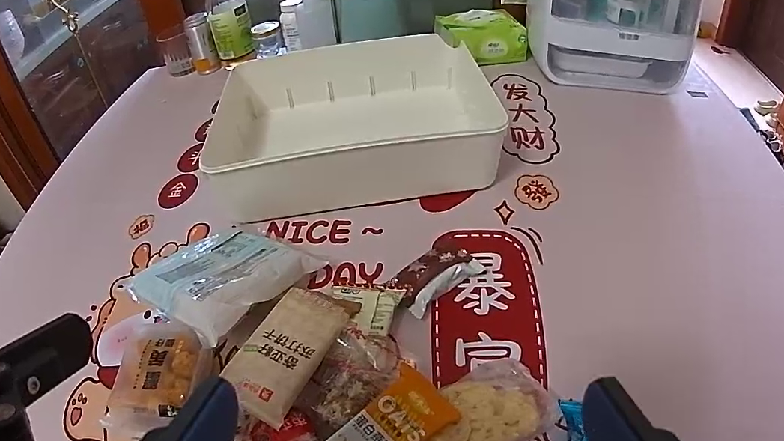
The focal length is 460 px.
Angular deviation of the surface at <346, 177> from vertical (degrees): 5
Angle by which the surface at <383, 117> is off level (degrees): 2
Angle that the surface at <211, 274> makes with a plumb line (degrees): 61
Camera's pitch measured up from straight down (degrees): 44
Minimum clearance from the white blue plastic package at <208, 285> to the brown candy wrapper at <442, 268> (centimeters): 6.3
